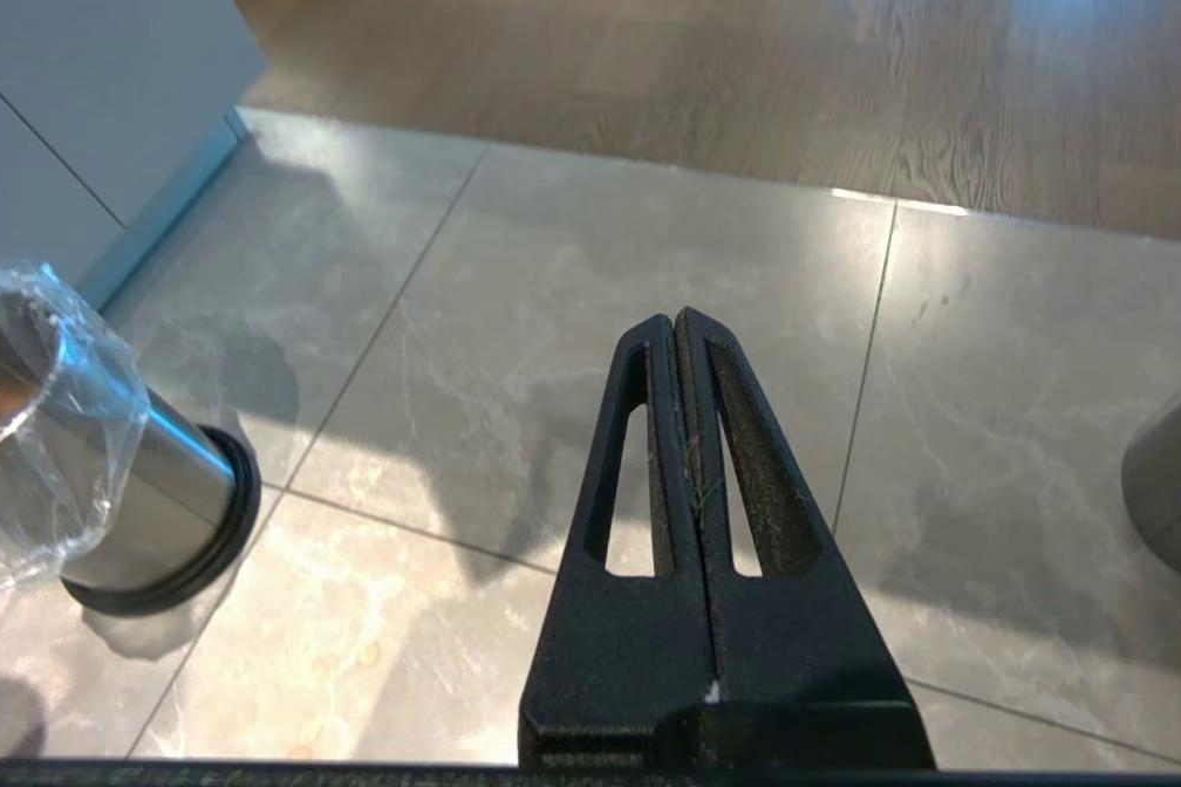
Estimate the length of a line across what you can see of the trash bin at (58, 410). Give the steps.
Physical span ≈ 25.2 cm
Endpoints: (45, 578), (69, 290)
Apparent span = √((69 − 45)² + (578 − 290)²) = 289 px
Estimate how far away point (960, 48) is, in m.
1.12
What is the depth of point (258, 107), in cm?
120.9
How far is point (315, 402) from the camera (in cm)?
90.1
